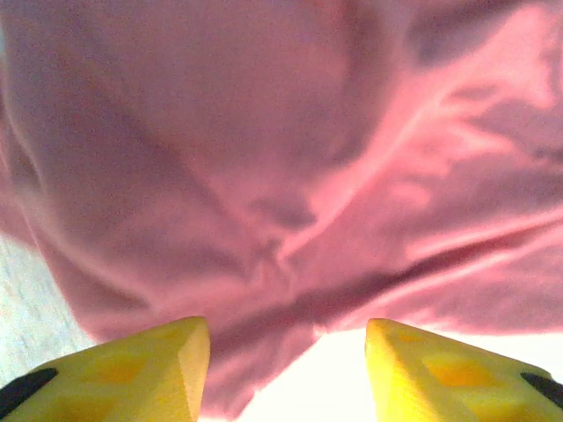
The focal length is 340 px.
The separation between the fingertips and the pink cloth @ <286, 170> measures 9.5 centimeters.
